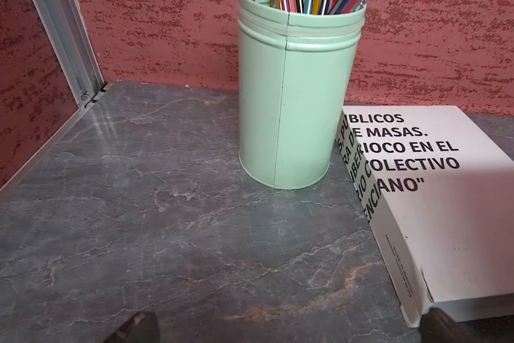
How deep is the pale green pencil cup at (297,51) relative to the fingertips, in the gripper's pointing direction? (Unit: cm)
Roughly 14.4 cm.
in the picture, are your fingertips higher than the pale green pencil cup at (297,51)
No.
